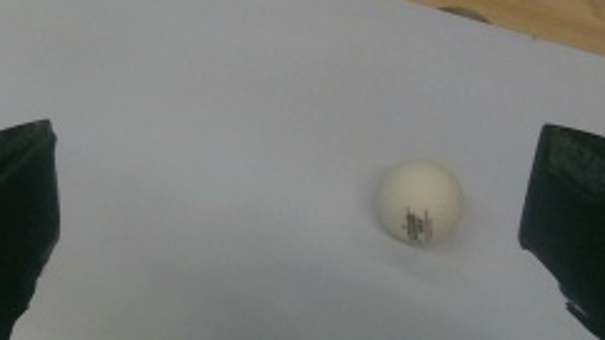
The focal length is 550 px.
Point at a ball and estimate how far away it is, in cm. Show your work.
Pixel: (418, 201)
Endpoints: (400, 241), (439, 162)
Size in the image = √((439 - 400)² + (241 - 162)²) = 88 px
True size ≈ 4.1 cm
Depth = focal length × true size / size in the image = 550 × 4.1 / 88 = 25.6 cm
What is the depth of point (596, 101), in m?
0.331
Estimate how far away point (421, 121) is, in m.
0.323
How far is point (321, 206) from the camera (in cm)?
28.7
